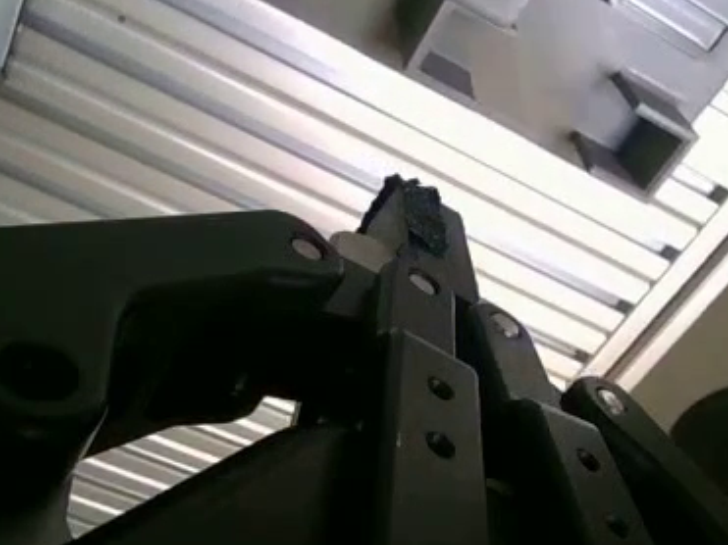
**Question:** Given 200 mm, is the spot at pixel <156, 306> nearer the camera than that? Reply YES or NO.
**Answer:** YES

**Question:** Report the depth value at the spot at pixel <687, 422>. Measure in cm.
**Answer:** 154.9 cm

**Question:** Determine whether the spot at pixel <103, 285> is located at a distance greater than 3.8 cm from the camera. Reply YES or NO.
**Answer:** YES

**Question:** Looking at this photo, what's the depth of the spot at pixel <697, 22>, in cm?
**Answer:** 32.8 cm

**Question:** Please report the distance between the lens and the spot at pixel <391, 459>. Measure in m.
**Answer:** 0.076 m

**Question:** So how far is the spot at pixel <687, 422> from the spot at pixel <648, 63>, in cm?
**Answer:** 137.4 cm

